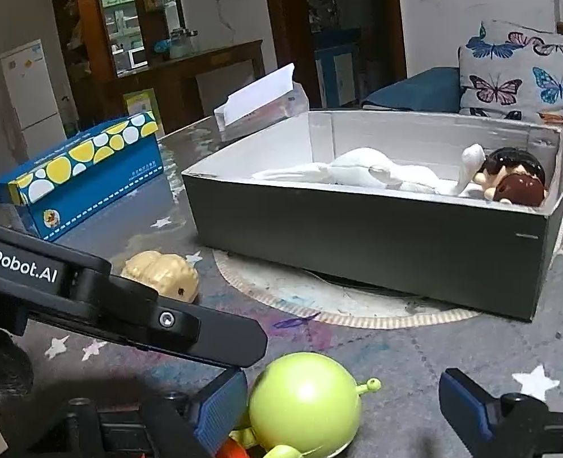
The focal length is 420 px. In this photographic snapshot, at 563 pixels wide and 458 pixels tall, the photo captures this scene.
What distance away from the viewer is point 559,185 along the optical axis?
20.8cm

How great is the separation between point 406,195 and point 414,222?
0.054ft

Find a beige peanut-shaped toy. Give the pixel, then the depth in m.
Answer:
[161, 275], 0.276 m

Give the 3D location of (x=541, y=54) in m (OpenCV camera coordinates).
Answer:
(0.975, -0.719, 1.312)

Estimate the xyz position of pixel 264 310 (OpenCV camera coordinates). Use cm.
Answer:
(-1.2, 5.4, 27.9)

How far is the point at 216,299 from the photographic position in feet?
0.992

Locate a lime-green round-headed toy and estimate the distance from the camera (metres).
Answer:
(305, 408), 0.130 metres

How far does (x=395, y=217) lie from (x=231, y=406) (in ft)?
0.516

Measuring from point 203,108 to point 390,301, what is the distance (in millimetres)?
3062

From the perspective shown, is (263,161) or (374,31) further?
(374,31)

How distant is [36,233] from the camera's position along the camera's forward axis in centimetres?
47.3

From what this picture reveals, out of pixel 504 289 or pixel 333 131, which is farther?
pixel 333 131

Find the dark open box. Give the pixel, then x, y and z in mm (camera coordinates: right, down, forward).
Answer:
(370,238), at (54, 5, 254)

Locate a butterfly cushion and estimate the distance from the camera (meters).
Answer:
(534, 79), 1.328 meters

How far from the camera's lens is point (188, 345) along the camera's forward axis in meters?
0.144

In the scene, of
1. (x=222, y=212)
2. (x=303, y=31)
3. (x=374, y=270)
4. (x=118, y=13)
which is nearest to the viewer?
(x=374, y=270)

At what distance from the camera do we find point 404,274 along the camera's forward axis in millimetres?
252

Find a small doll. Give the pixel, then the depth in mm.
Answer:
(512, 178), 271 mm

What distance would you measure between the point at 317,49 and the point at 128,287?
3289 millimetres

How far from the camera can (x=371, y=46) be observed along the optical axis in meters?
3.606

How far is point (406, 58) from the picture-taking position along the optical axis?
6.721ft

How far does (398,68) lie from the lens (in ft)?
6.905

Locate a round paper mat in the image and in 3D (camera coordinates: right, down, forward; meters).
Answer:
[319,300], at (0.025, 0.048, 0.277)
